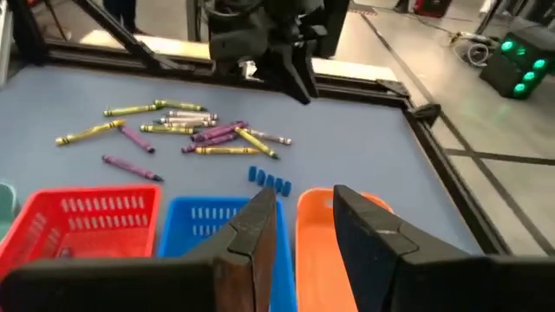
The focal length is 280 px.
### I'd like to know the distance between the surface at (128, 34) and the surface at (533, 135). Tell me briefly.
It comes to 119.2 inches.

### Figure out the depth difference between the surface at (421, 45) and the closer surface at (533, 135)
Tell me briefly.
Something like 56.3 inches.

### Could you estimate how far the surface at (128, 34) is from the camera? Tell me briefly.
Roughly 19.8 inches.

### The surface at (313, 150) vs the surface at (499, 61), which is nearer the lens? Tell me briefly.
The surface at (313, 150) is the nearer one.

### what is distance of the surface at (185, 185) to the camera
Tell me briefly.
Depth: 14.3 inches.

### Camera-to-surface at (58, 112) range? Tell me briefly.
Its depth is about 17.2 inches.

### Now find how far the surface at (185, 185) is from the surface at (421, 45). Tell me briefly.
Somewhere around 167.6 inches.

